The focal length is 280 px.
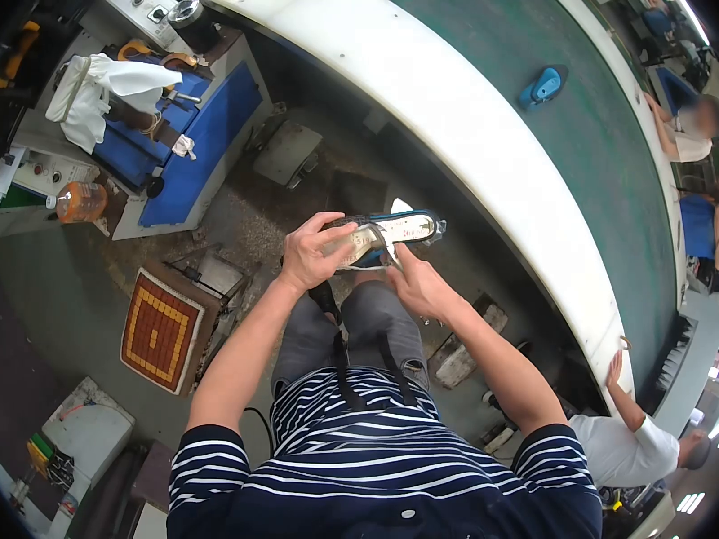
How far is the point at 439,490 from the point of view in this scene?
18.9cm

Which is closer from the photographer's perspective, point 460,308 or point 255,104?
point 460,308

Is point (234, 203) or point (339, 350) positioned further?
point (234, 203)

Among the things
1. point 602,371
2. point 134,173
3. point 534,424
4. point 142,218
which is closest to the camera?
point 534,424

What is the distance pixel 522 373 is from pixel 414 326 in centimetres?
41.2

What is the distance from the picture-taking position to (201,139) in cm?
65.3

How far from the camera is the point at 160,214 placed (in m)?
0.70

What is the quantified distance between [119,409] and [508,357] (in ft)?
7.31

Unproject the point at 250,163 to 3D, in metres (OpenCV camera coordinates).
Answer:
(-0.482, -0.468, 1.088)

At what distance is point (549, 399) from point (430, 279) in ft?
0.84

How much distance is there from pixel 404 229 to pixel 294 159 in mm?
718

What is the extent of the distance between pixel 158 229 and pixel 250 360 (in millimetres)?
692

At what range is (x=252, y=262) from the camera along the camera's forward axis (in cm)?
121.2

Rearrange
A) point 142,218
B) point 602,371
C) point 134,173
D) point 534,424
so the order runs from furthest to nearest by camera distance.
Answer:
point 602,371 > point 142,218 > point 134,173 > point 534,424

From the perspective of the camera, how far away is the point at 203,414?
10.83 inches

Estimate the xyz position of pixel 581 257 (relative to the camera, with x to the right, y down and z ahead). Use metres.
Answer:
(0.643, -0.033, 0.609)

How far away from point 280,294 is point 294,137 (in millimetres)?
836

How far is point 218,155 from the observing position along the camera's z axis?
0.82 meters

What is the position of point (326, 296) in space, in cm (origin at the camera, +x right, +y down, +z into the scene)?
(-15.2, 12.4, 126.1)

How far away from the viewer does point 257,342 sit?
0.37 metres

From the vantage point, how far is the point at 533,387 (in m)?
0.30

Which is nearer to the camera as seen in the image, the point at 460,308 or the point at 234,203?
the point at 460,308

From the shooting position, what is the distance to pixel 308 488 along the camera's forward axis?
192 mm
